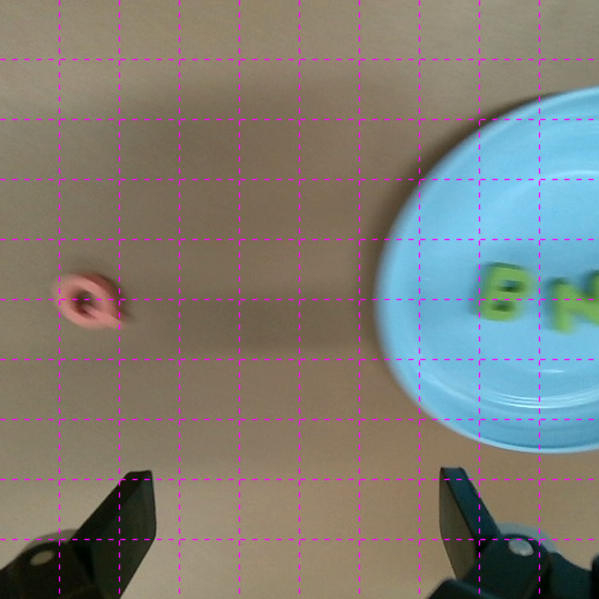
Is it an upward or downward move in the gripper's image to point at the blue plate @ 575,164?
Up.

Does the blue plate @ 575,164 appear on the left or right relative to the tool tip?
Right.

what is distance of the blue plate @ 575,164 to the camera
0.233 meters.

